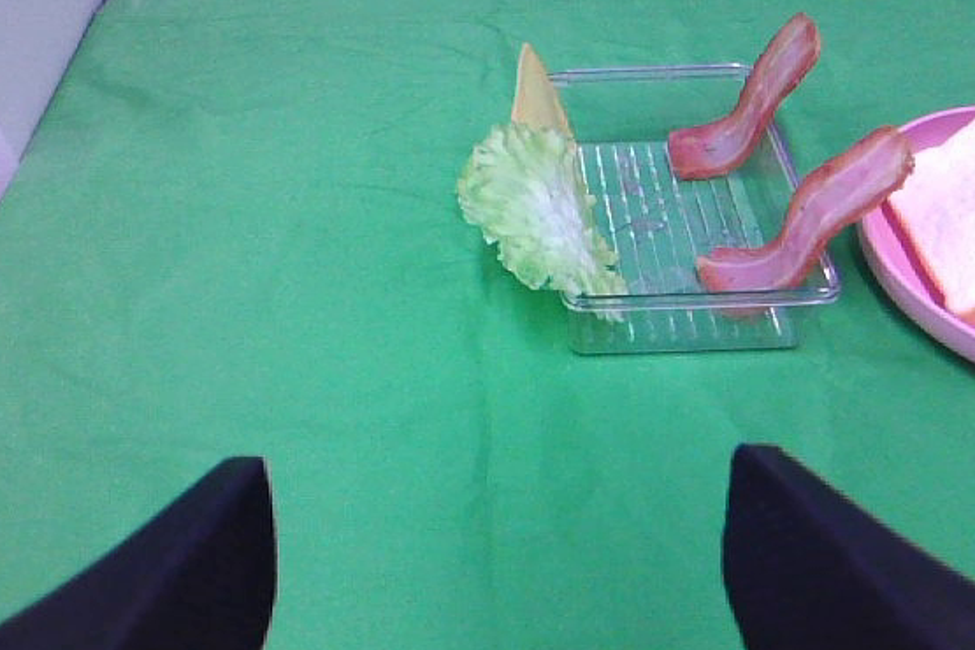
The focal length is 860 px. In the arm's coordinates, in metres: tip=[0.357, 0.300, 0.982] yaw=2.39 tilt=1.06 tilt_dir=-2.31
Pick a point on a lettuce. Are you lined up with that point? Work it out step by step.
Lettuce: at (522, 188)
Where the gripper would land if lowered straight down: below the image
Gap right in the image ≈ 0.018 m
Gap up in the image ≈ 0.267 m
Image right, in the arm's axes = (cos(yaw), sin(yaw)) = (cos(2.39), sin(2.39)) = (-0.731, 0.683)
Image up, in the arm's axes = (-sin(yaw), cos(yaw)) = (-0.683, -0.731)
Move = gap right × image right + gap up × image up = 0.018 × (-0.731, 0.683) + 0.267 × (-0.683, -0.731) = (-0.196, -0.183) m
Target = tip + move = (0.357, 0.300) + (-0.196, -0.183) = (0.161, 0.117) m
Distance to move = √((-0.196)² + (-0.183)²) = 0.268 m
Lined up (within 0.02 m)? 0.268 ≥ 0.02, so no
